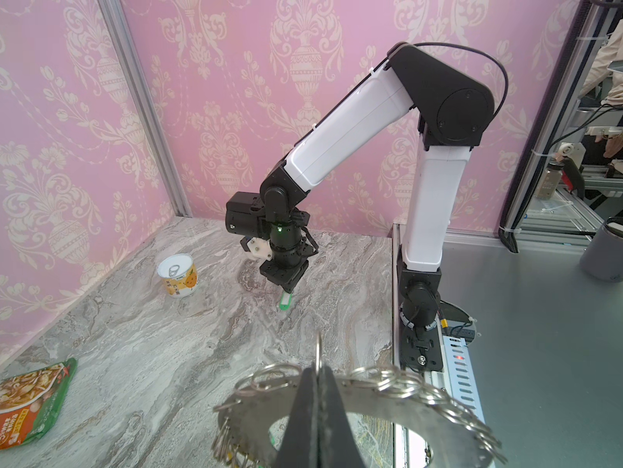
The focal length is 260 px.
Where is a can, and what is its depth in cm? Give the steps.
Pixel: (177, 272)
Edge pixels: (171, 255), (185, 295)
Span in the image = sqrt((185 - 171)^2 + (295 - 255)^2) = 42 px
Physical span: about 9.2 cm
Distance = focal length * physical span / span in the image = 260 * 9.2 / 42 = 57.0 cm
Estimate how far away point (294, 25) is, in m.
0.58
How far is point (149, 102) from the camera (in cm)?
74.6
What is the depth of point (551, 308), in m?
0.53
